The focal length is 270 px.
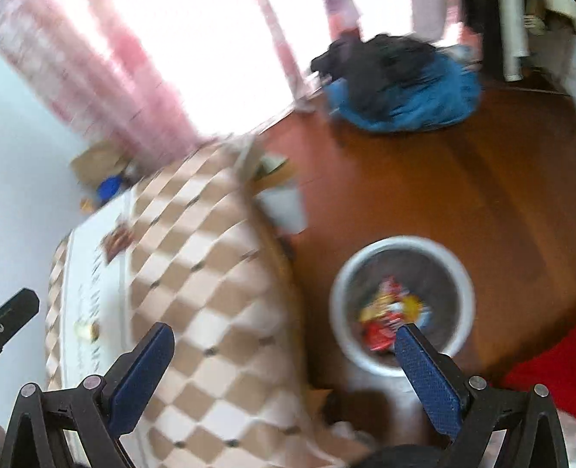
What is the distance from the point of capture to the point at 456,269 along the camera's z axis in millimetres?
404

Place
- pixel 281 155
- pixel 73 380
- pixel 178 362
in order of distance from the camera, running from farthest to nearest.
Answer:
pixel 281 155 > pixel 73 380 > pixel 178 362

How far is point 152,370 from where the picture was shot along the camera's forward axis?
81 millimetres

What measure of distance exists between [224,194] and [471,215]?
735 millimetres

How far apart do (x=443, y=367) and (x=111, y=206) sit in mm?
619

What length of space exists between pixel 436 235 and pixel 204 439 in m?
0.76

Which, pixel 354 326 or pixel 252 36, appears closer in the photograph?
pixel 354 326

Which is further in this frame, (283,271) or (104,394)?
(283,271)

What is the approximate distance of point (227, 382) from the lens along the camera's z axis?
26.9 cm

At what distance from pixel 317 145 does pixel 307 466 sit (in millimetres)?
980

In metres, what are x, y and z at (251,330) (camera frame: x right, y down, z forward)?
(-0.043, 0.113, 0.297)

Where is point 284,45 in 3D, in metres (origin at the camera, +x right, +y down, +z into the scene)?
(-0.009, -0.679, 0.779)

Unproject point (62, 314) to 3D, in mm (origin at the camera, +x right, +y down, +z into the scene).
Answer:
(-500, 170, 406)

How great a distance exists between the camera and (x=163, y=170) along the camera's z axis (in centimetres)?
47.9

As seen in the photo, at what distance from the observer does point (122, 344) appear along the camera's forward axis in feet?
1.09

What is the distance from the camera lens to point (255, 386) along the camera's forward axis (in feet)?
0.86

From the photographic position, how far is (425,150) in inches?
33.00

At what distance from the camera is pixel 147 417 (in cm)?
26.8

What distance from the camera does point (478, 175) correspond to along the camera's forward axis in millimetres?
737

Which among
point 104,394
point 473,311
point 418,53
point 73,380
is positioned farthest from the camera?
point 418,53

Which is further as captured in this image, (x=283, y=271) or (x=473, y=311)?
(x=473, y=311)

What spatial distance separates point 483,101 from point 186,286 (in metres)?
1.37
